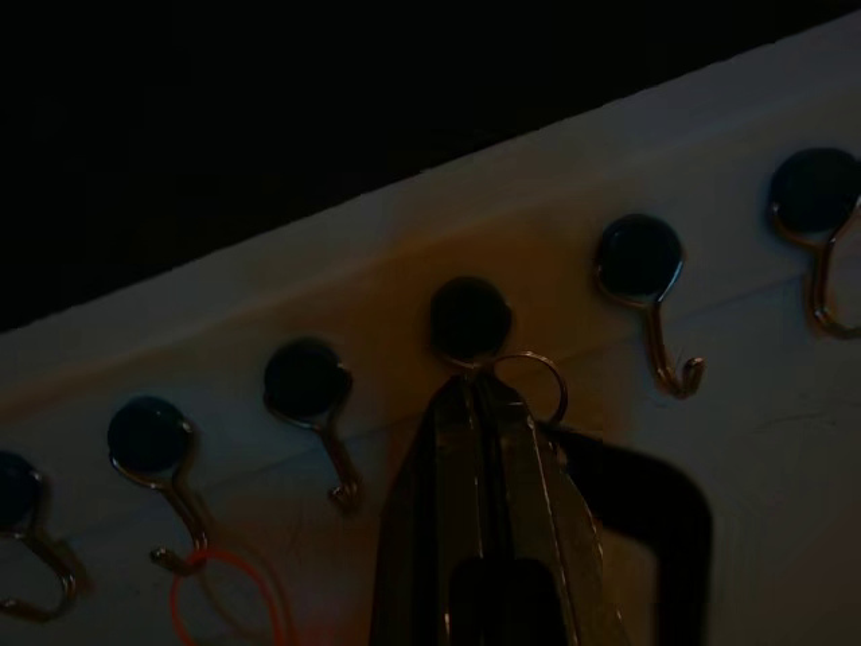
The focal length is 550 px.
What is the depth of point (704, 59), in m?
0.118
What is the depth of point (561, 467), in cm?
8.1
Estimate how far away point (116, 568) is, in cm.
13.9
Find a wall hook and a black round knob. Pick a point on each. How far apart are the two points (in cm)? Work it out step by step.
Wall hook: at (641, 256), depth ≈ 11.9 cm
Black round knob: at (148, 434), depth ≈ 12.8 cm
Difference in the image plane ≈ 12.0 cm
Depth difference = 12.8 - 11.9 = 0.9 cm
Distance = √(difference in the image plane² + depth difference²) = √(12.0² + 0.9²) = 12.0 cm
